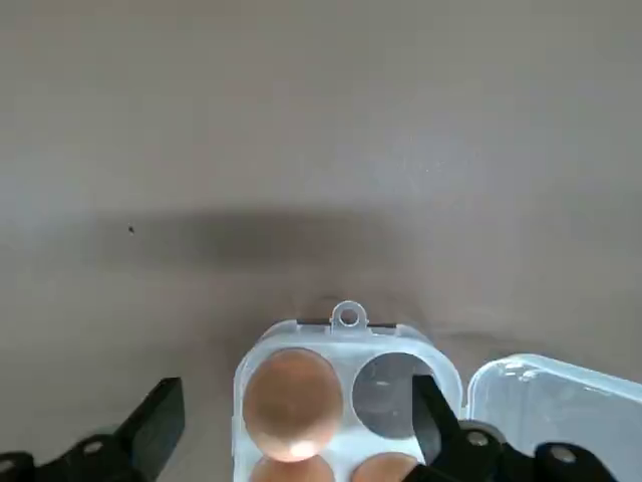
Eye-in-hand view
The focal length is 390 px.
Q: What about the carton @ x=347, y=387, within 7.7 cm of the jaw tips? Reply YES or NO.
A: YES
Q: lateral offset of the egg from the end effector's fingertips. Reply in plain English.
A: To line the gripper up with the egg, it needs to move 0.4 cm left.
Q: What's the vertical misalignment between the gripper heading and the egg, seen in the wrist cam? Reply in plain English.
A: Measured in the wrist cam image, the egg's vertical distance from the end effector's aim line is 1.1 cm down.
